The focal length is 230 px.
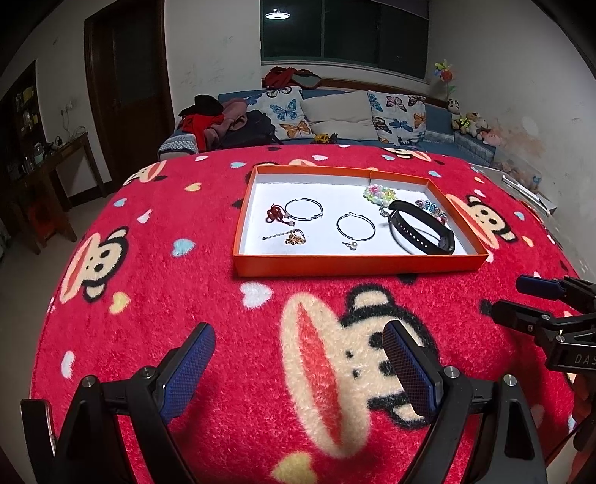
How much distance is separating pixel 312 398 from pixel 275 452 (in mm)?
50

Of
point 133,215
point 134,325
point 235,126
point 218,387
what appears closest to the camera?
point 218,387

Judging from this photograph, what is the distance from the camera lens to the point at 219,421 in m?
0.12

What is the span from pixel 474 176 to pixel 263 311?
0.62m

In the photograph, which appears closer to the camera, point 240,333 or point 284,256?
point 240,333

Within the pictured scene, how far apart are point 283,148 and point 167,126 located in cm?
191.1

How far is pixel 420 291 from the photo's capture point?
0.704ft

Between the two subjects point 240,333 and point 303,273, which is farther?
point 303,273

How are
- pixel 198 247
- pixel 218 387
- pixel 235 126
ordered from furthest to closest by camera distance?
pixel 235 126 > pixel 198 247 > pixel 218 387

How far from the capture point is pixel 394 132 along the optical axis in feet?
5.46

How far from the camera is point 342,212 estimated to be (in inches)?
12.08

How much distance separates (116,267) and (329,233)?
0.909 feet

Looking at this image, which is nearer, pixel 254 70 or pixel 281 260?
pixel 281 260

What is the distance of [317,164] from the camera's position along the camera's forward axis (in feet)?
1.42

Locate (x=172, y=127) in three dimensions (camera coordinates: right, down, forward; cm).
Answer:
(-110.6, -104.4, 167.9)

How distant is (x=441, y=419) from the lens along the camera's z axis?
4.1 cm

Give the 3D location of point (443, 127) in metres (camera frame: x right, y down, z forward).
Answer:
(1.456, -1.187, 1.804)

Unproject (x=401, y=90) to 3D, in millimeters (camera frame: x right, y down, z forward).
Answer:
(1003, -1516, 1780)

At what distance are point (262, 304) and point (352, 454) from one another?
0.487ft

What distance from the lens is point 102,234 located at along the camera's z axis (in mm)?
284

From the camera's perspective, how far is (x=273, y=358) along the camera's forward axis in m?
0.17

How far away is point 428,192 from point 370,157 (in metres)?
0.16

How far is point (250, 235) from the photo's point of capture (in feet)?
0.88
